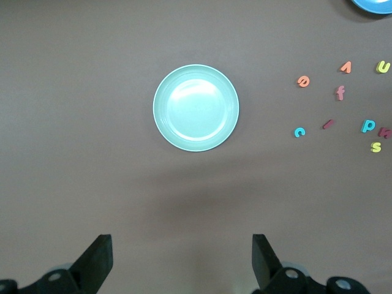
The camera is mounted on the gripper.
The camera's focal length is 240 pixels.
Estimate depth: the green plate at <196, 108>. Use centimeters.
Looks like 56.4cm.
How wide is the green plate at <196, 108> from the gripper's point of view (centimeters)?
It's about 19.9cm across.
